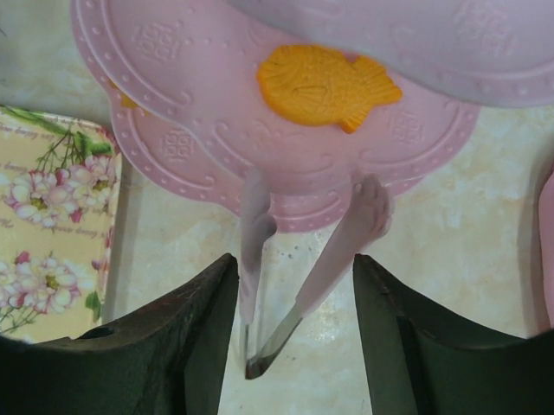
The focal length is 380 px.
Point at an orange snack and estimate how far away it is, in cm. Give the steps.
Position in the image: (324, 90)
Endpoints: (256, 76), (397, 100)
Span in pixels = √((397 − 256)² + (100 − 76)²) = 143 px
Physical span ≈ 6.0 cm
Depth = focal length × physical span ÷ span in pixels = 380 × 6.0 ÷ 143 = 15.9 cm
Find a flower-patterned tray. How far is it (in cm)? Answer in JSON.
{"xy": [30, 163], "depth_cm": 23.3}
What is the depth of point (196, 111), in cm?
14.3
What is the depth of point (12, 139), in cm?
23.0
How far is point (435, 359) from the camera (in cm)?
6.2
